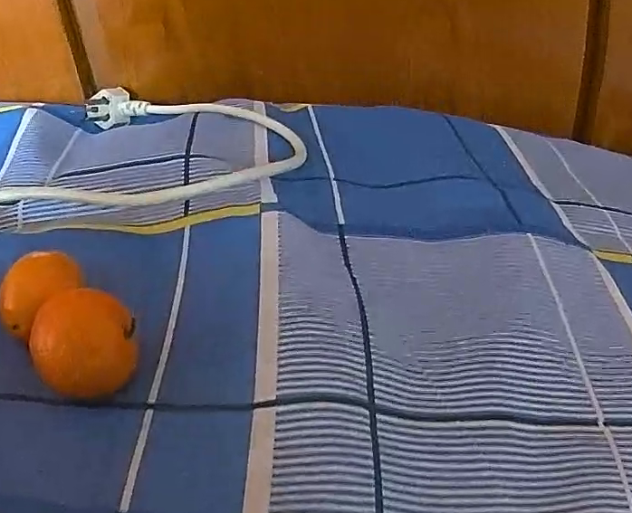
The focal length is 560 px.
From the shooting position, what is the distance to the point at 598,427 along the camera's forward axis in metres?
0.184

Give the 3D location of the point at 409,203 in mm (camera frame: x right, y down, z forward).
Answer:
(50, -29, 290)

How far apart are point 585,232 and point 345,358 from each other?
0.585 feet

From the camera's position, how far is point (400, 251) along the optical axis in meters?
0.255

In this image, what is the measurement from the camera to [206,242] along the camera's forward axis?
25.3cm

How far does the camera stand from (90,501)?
14.5 cm

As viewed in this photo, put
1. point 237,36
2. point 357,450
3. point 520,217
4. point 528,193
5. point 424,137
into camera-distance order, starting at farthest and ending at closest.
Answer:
point 237,36 → point 424,137 → point 528,193 → point 520,217 → point 357,450

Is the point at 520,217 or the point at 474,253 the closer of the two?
the point at 474,253

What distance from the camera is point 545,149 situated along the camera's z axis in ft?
1.221

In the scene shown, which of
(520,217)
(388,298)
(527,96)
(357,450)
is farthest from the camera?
(527,96)

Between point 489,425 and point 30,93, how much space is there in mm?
387

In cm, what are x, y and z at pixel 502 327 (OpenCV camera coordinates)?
(7.7, 2.4, 22.0)

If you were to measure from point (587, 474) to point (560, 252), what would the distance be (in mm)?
129

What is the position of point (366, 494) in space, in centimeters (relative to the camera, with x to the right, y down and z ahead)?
(1.7, 6.9, 15.6)

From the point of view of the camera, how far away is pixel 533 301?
0.235m

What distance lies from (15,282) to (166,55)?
250 millimetres

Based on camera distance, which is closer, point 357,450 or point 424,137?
point 357,450

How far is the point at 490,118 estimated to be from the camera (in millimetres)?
425

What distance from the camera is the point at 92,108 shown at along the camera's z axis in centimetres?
38.8

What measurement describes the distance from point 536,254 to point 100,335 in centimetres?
20.4

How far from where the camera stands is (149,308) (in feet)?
0.711

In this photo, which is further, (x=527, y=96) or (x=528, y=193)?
(x=527, y=96)

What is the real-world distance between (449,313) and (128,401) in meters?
0.131
